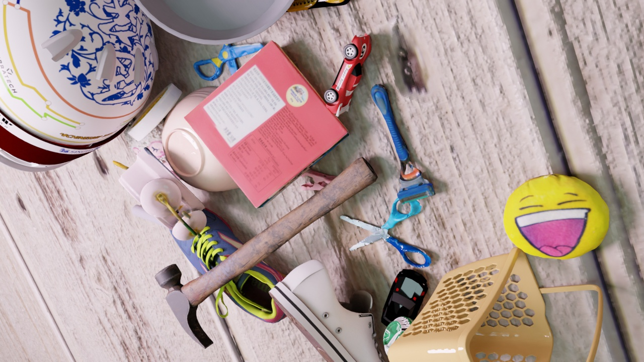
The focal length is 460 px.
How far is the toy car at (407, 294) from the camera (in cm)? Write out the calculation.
Edge pixels: (410, 269), (386, 326)
True span ~ 7.8 cm
Apparent span = sqrt((410 - 386)**2 + (326 - 269)**2) = 62 px
Depth = focal length * true span / apparent span = 460 * 7.8 / 62 = 57.9 cm
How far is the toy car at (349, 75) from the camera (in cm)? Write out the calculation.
Edge pixels: (366, 33), (333, 113)
True span ~ 9.7 cm
Apparent span = sqrt((366 - 333)**2 + (113 - 33)**2) = 87 px
Depth = focal length * true span / apparent span = 460 * 9.7 / 87 = 51.3 cm
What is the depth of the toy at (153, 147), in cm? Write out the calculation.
Edge pixels: (162, 121), (179, 179)
True span ~ 9.5 cm
Apparent span = sqrt((179 - 162)**2 + (179 - 121)**2) = 60 px
Depth = focal length * true span / apparent span = 460 * 9.5 / 60 = 72.8 cm
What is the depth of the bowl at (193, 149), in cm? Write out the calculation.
Edge pixels: (193, 91), (216, 192)
True span ~ 14.3 cm
Apparent span = sqrt((216 - 193)**2 + (192 - 91)**2) = 104 px
Depth = focal length * true span / apparent span = 460 * 14.3 / 104 = 63.2 cm
